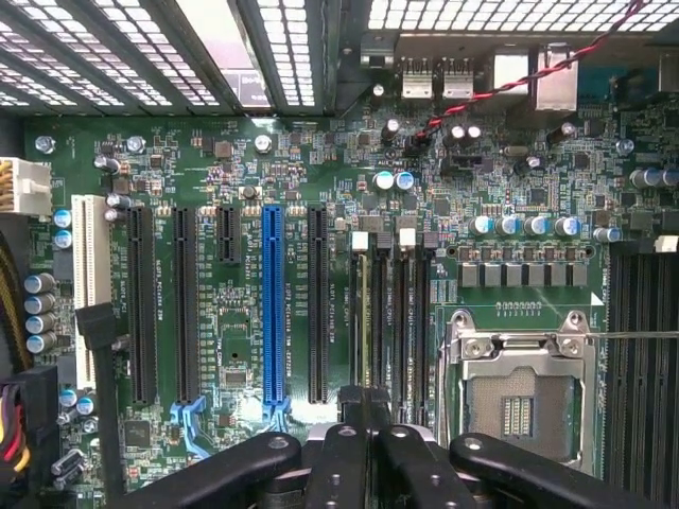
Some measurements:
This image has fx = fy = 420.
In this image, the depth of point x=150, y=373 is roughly 19.4 cm.
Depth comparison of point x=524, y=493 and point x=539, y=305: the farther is point x=539, y=305.
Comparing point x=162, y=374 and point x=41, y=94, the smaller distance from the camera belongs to point x=41, y=94.
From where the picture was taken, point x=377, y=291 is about 19.6 cm away.
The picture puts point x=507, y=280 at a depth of 19.3 cm.
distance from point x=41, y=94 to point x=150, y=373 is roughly 12.7 cm
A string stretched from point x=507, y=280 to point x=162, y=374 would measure 16.8 cm.
